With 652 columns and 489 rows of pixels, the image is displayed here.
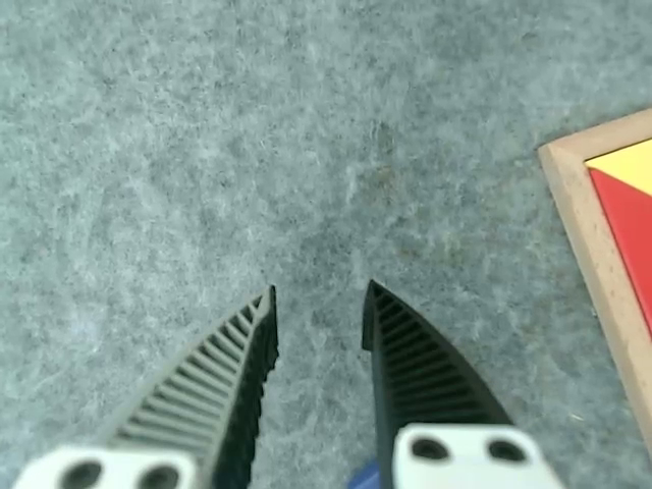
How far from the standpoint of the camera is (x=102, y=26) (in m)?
0.162

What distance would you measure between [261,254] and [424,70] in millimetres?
85

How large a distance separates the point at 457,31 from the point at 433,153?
44 millimetres

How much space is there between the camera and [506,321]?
155 mm

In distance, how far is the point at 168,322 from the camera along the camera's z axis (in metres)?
0.155

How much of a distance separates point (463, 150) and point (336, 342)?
78mm

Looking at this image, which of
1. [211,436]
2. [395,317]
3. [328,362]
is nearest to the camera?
[211,436]

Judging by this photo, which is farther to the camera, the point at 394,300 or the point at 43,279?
the point at 43,279

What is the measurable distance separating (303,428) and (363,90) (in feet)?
0.380

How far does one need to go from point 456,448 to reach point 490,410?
0.045 feet

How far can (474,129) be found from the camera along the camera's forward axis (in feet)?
0.522

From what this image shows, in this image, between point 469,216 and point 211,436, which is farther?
point 469,216

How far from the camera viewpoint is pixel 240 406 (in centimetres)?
8.9

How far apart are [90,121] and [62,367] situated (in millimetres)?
83

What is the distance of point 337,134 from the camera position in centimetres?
15.9

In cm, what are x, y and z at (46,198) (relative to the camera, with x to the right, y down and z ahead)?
(-9.1, -1.4, 15.7)

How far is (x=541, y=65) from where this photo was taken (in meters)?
0.161

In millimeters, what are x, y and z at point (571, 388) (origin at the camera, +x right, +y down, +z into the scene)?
(84, 49, 154)

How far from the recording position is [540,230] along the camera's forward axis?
0.156 metres

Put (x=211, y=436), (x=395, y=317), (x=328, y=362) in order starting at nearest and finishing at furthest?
1. (x=211, y=436)
2. (x=395, y=317)
3. (x=328, y=362)

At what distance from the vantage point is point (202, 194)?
0.157 metres

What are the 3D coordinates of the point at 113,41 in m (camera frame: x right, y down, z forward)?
(-0.070, -0.069, 0.162)

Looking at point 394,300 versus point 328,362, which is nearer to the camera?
point 394,300
